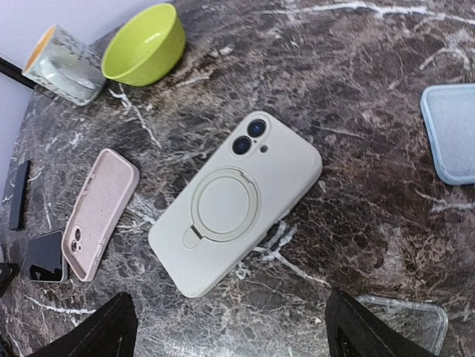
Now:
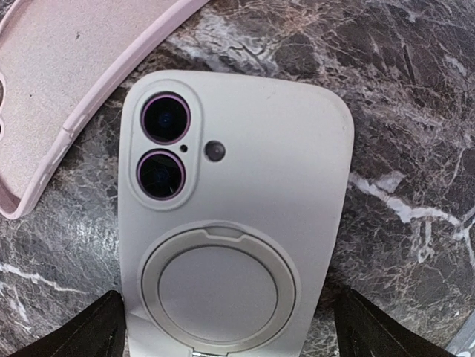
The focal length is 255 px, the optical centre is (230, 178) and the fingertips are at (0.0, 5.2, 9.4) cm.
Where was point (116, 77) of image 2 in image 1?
[113, 222]
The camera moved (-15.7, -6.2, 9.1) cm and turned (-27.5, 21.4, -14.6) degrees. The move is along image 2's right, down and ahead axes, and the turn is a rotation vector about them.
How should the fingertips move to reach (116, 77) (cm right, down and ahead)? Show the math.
Match in image 1: (113, 222)
Lens distortion: too large to triangulate
Depth ≈ 7.8 cm
Right of the camera ≈ -4.0 cm
Down from the camera ≈ -3.5 cm
Offset = (right, down, depth) − fingertips = (-4.0, -3.5, 7.8) − (0.0, 5.2, 9.4) = (-4.0, -8.7, -1.6) cm
Between the fingers? no
